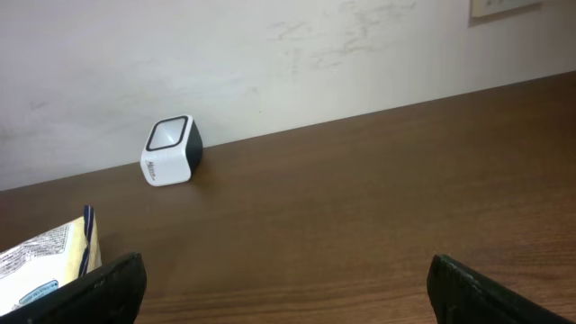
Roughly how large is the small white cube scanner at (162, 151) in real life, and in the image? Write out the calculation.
Real span ≈ 11.5 cm
Opposite edges: (141, 156), (201, 144)
Span in pixels = √((201 - 141)² + (156 - 144)²) = 61 px
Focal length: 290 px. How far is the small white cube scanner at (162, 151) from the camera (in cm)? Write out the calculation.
Depth = focal length · real span / span in pixels = 290 · 11.5 / 61 = 54.7 cm
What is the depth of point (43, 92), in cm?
59.8
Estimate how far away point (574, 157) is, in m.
0.353
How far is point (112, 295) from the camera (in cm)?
7.8
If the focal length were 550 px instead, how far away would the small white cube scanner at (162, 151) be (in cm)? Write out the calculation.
Depth = focal length · real span / span in pixels = 550 · 11.5 / 61 = 103.7 cm
